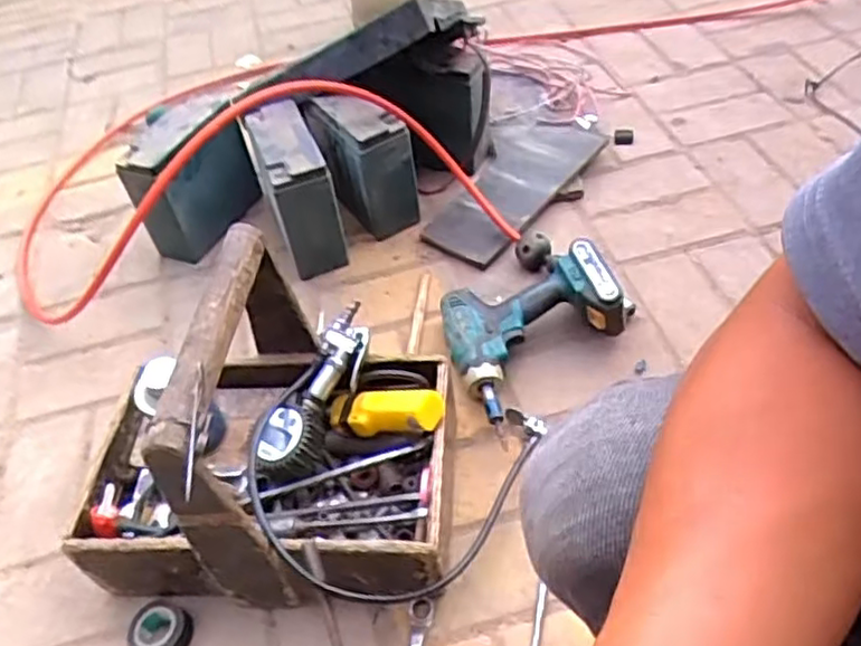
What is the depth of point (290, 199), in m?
0.958
